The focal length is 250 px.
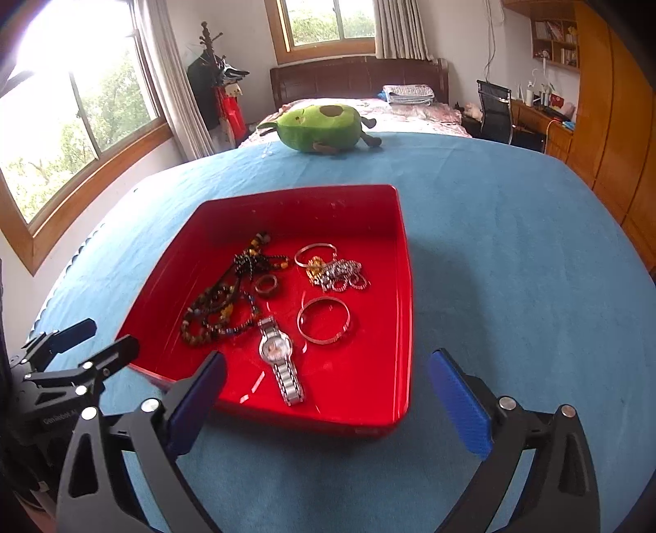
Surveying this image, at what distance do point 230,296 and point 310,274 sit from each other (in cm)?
8.9

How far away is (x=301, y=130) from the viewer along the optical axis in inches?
17.66

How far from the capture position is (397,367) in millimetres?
194

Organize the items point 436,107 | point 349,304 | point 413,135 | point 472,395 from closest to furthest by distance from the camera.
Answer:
point 472,395, point 349,304, point 413,135, point 436,107

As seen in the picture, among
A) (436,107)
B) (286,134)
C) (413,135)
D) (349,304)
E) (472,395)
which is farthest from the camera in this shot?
(436,107)

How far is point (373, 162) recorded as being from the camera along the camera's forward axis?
429 mm

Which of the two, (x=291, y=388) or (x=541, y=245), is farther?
(x=541, y=245)

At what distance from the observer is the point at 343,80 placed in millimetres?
1931

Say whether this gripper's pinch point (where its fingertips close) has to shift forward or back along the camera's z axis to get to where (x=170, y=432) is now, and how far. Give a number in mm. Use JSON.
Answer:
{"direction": "back", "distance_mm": 73}

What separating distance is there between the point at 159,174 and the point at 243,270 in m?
0.74

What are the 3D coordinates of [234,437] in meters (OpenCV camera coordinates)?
(-0.078, 0.132, 0.171)

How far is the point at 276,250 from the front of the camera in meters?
0.31

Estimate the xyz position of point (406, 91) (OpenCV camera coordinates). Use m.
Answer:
(0.680, -1.625, 1.653)

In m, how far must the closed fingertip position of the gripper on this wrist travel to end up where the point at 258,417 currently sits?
0.08

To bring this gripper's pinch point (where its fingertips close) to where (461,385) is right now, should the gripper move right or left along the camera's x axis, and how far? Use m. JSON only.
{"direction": "right", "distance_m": 0.049}

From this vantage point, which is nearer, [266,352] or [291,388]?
[291,388]

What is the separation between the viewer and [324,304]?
0.25 m

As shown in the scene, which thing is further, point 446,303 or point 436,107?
point 436,107

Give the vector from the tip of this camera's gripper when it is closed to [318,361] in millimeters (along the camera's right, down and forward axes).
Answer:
(-9, 33, 80)

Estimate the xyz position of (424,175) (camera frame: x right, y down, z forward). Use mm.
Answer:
(164, -177, 379)

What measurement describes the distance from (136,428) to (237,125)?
244.7 cm

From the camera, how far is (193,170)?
23.82 inches

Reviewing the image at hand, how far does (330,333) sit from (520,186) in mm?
429

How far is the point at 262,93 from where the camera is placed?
2.08 metres

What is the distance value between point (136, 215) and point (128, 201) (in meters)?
0.19

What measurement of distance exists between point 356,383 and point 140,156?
195.1 centimetres

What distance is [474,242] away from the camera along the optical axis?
0.27m
